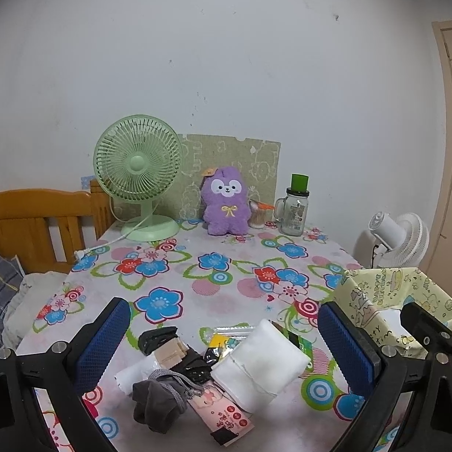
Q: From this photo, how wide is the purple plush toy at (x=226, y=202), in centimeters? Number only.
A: 13
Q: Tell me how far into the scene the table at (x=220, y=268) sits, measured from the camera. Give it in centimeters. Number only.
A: 48
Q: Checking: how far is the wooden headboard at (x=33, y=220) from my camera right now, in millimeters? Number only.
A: 641
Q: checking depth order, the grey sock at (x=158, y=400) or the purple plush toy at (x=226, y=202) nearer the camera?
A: grey sock
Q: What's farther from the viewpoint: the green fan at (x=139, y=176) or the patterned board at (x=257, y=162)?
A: patterned board
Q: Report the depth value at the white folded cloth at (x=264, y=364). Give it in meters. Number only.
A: 0.20
